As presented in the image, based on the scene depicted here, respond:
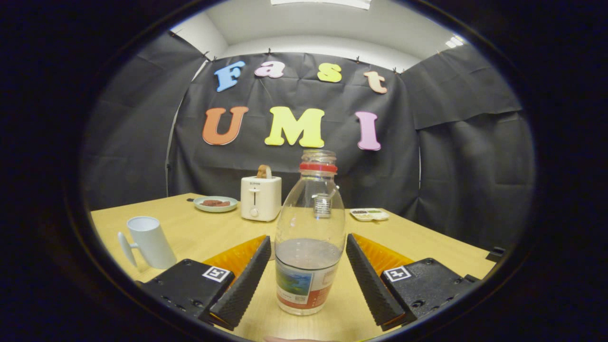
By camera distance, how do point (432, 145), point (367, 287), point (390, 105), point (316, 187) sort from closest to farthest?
point (367, 287) < point (316, 187) < point (432, 145) < point (390, 105)

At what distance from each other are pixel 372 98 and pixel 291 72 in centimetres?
61.6

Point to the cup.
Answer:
(151, 242)

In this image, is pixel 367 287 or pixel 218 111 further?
pixel 218 111

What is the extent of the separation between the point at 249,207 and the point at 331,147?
0.589m

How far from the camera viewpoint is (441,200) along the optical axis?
2.337 ft

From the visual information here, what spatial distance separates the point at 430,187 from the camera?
2.635ft

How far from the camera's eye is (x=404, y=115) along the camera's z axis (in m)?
0.899

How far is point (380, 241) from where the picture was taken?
35.6cm

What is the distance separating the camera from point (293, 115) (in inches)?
33.84

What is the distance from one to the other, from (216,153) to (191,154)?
20.6 centimetres

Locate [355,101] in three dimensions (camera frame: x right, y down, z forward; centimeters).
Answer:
(31.5, -57.4, 89.3)

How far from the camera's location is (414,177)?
892mm

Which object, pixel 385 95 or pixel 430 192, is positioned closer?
pixel 430 192

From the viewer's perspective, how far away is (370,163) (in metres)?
0.876

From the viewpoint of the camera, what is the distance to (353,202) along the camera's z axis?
2.829 ft

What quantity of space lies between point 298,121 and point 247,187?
577 mm

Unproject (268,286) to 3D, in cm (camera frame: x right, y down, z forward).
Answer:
(-6.2, 19.7, 17.8)
